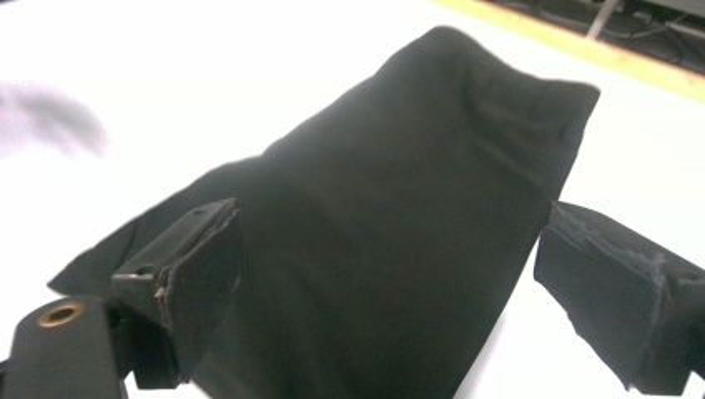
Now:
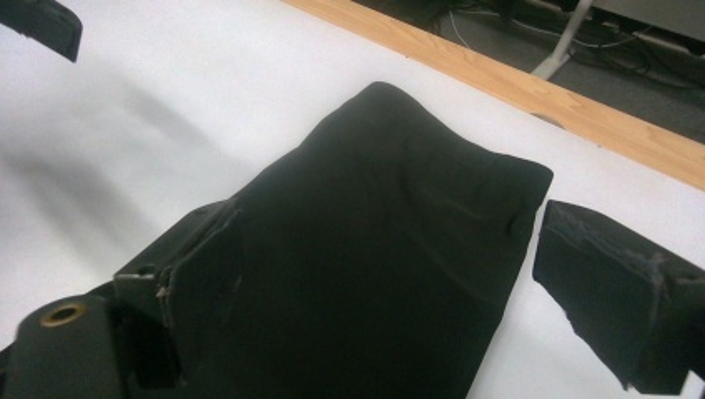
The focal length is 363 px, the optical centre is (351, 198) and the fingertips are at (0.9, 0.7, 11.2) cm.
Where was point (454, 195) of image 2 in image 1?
[512, 111]
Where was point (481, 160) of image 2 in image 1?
[534, 85]
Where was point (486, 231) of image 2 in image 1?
[542, 138]
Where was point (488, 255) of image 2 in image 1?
[543, 155]
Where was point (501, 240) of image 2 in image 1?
[555, 144]
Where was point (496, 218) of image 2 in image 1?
[550, 128]
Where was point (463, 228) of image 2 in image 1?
[521, 136]
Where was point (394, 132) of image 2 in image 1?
[455, 65]
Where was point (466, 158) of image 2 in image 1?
[520, 84]
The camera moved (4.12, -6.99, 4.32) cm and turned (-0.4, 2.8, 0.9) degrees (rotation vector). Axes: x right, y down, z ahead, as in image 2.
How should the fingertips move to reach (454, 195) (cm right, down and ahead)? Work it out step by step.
Match in image 1: (512, 111)
Lens distortion: small
With the camera's turn undone = (512, 111) rotated by (0.4, -2.8, -0.9) degrees = (490, 108)
Disparity in y = 108 − 195 = -87 px
Pixels from centre = 108 − 198 = -90 px
Depth = (focal length × move down − pixels from centre × move ahead) ÷ disparity = (363 × (-6.99) − (-90) × 4.32) ÷ (-87) = (-2537.37 − (-388.8)) ÷ (-87) = -2148.57 ÷ (-87) = 24.7 cm
Right of the camera = (x − centre x) × depth ÷ focal length = (454 − 351) × 24.7 ÷ 363 = 7.0 cm
Down from the camera = (y − centre y) × depth ÷ focal length = (195 − 198) × 24.7 ÷ 363 = -0.2 cm
Offset = (right, down, depth) − fingertips = (7.0, -0.2, 24.7) − (0.9, 0.7, 11.2) = (6.1, -0.9, 13.5) cm
If I closed now, would that point be between the fingertips? no
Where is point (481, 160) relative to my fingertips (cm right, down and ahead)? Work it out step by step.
Match in image 1: (534, 85)
Lens distortion: small
With the camera's turn undone = (534, 85) rotated by (0.4, -2.8, -0.9) degrees = (511, 82)
Disparity in y = 82 − 160 = -78 px
Pixels from centre = 82 − 198 = -116 px
Depth = (focal length × move down − pixels from centre × move ahead) ÷ disparity = (363 × (-6.99) − (-116) × 4.32) ÷ (-78) = (-2537.37 − (-501.12)) ÷ (-78) = -2036.25 ÷ (-78) = 26.1 cm
Right of the camera = (x − centre x) × depth ÷ focal length = (481 − 351) × 26.1 ÷ 363 = 9.3 cm
Down from the camera = (y − centre y) × depth ÷ focal length = (160 − 198) × 26.1 ÷ 363 = -2.7 cm
Offset = (right, down, depth) − fingertips = (9.3, -2.7, 26.1) − (0.9, 0.7, 11.2) = (8.4, -3.4, 14.9) cm
If I closed now, would that point be between the fingertips? no
